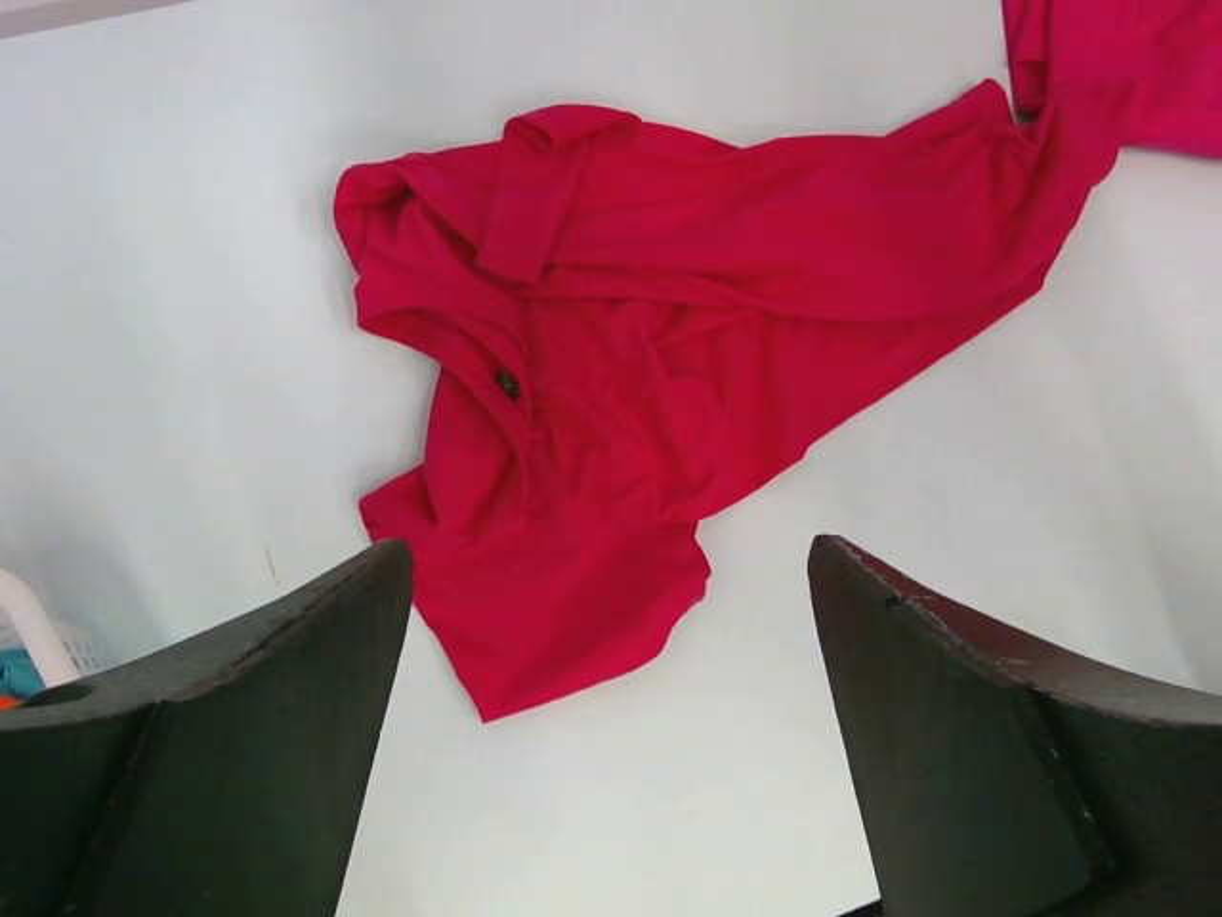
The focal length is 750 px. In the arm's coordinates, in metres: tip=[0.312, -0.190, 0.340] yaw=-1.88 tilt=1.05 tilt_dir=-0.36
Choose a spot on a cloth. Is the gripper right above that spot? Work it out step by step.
Cloth: pixel (652, 306)
Where the gripper would land: (571, 579)
Error right in the image ~ 0.051 m
Error up in the image ~ 0.175 m
Image right, in the arm's axes = (cos(yaw), sin(yaw)) = (cos(-1.88), sin(-1.88)) = (-0.304, -0.953)
Image up, in the arm's axes = (-sin(yaw), cos(yaw)) = (0.953, -0.304)
Move = error right * image right + error up * image up = 0.051 * (-0.304, -0.953) + 0.175 * (0.953, -0.304) = (0.151, -0.102) m
New position = tip + move = (0.312, -0.190) + (0.151, -0.102) = (0.463, -0.292) m
Length of the move = sqrt(0.151**2 + (-0.102)**2) = 0.182 m
Lined up (within 0.02 m)? 0.182 >= 0.02, so no
